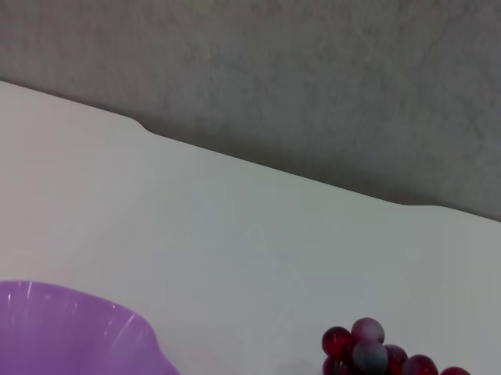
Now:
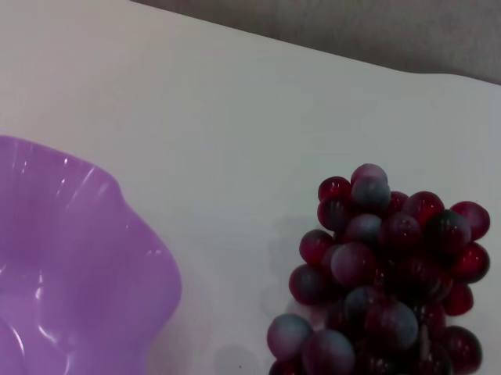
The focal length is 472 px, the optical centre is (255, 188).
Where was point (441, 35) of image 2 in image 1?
[428, 172]
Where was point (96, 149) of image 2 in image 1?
[126, 280]
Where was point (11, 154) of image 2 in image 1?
[64, 301]
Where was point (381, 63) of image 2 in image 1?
[376, 192]
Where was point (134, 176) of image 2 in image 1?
[159, 308]
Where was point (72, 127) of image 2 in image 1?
[105, 258]
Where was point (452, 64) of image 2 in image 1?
[439, 196]
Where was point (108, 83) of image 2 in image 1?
[136, 213]
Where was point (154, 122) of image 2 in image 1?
[176, 252]
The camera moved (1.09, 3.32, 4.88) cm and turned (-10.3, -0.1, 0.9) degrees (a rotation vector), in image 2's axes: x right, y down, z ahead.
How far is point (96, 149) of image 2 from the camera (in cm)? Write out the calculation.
Match in image 1: (126, 280)
Lens distortion: small
Corrected for the turn = (126, 280) rotated by (10.3, 0.1, -0.9) degrees = (130, 196)
Parallax in y = 196 − 149 = 47 px
Pixels from centre = 196 − 188 = 8 px
Depth = (focal length × move down − pixels from centre × move ahead) / parallax = (472 × 3.32 − 8 × 4.88) / 47 = (1567.04 − 39.04) / 47 = 1528 / 47 = 32.5 cm
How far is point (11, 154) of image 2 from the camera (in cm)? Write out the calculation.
Match in image 1: (64, 301)
Lens distortion: small
Corrected for the turn = (64, 301) rotated by (10.3, 0.1, -0.9) degrees = (71, 217)
Parallax in y = 217 − 154 = 63 px
Pixels from centre = 217 − 188 = 29 px
Depth = (focal length × move down − pixels from centre × move ahead) / parallax = (472 × 3.32 − 29 × 4.88) / 63 = (1567.04 − 141.52) / 63 = 1425.52 / 63 = 22.6 cm
